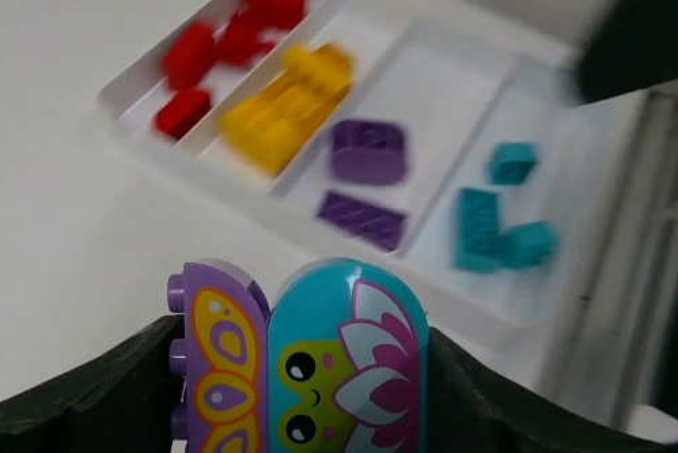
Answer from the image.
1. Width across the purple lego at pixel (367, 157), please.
5.6 cm
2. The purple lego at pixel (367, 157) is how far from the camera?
39.9 cm
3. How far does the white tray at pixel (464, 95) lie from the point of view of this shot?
50.1 cm
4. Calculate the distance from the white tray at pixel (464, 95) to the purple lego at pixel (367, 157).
16.4 cm
